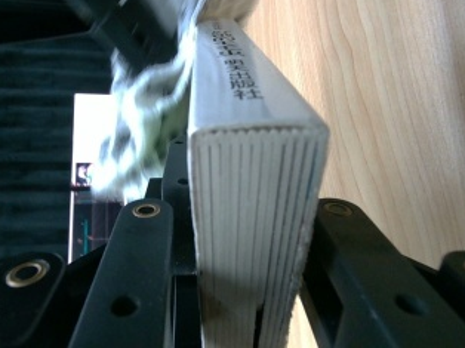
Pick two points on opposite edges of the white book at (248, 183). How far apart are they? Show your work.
Actual size ≈ 2.3 cm
Opposite edges: (191, 183), (319, 183)
Size in the image = 319 − 191 = 128 px
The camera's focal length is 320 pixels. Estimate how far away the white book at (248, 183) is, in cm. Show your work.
Distance = focal length × actual size / size in the image = 320 × 2.3 / 128 = 5.8 cm
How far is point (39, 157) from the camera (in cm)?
206.9
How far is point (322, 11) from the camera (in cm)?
27.3
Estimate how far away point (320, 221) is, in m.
0.075
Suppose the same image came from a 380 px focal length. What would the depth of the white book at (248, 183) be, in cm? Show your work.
Distance = focal length × actual size / size in the image = 380 × 2.3 / 128 = 6.8 cm
